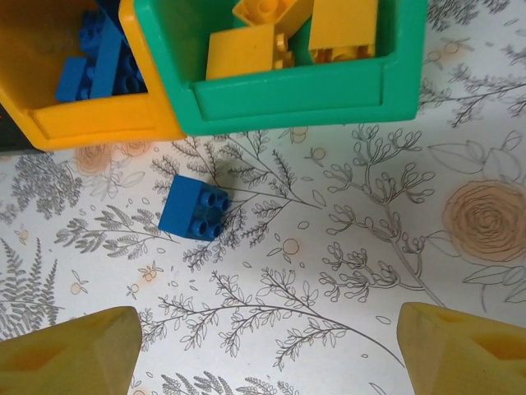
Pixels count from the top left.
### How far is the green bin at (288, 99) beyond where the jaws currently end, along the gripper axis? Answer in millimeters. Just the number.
90

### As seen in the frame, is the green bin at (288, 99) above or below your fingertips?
above

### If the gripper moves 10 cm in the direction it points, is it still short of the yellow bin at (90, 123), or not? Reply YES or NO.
YES

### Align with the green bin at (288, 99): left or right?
right

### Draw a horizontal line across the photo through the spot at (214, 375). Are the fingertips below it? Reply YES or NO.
NO

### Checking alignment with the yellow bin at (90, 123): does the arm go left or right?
left

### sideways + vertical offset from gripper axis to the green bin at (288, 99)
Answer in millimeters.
10 right; 49 up

